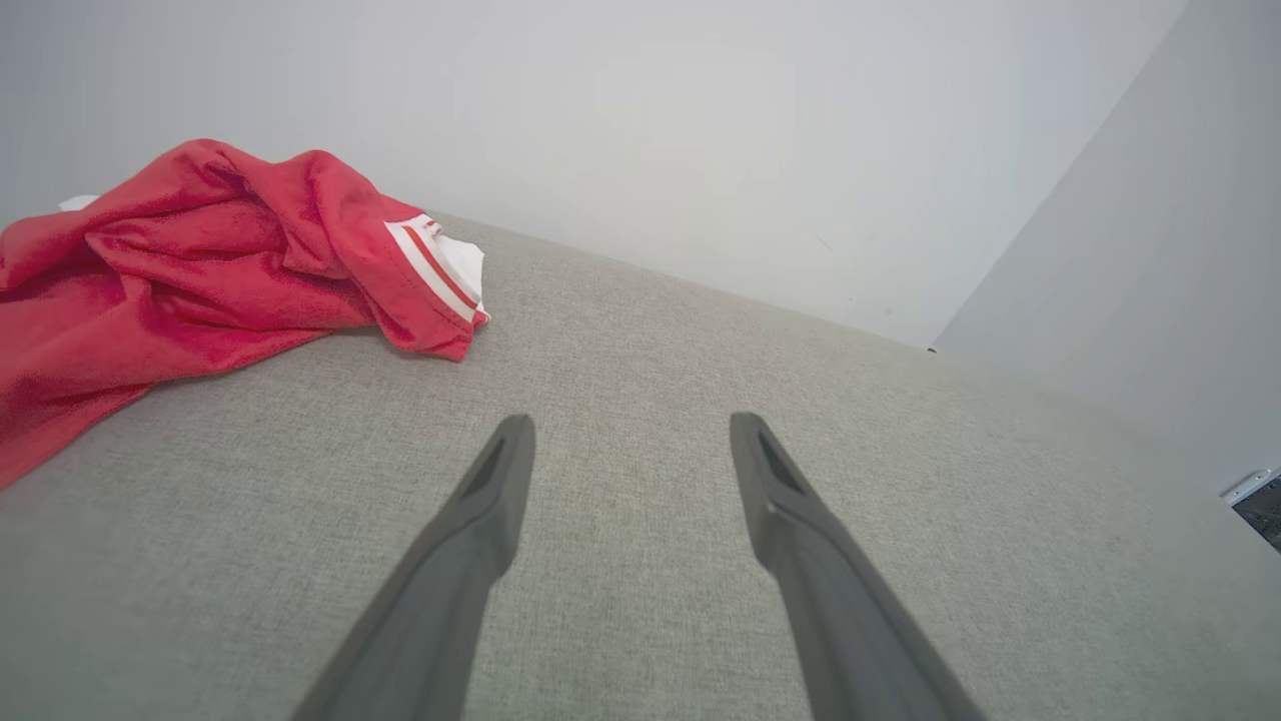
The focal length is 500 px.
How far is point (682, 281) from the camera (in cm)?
44.4
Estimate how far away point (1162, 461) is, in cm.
47.2
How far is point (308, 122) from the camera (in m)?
0.546
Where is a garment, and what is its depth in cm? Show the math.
Location: (191, 281)
Endpoints: (178, 146), (240, 367)
Size in the image = √((240 − 178)² + (367 − 146)²) = 230 px
Physical size ≈ 10.8 cm
Distance = focal length × physical size ÷ size in the image = 500 × 10.8 ÷ 230 = 23.5 cm
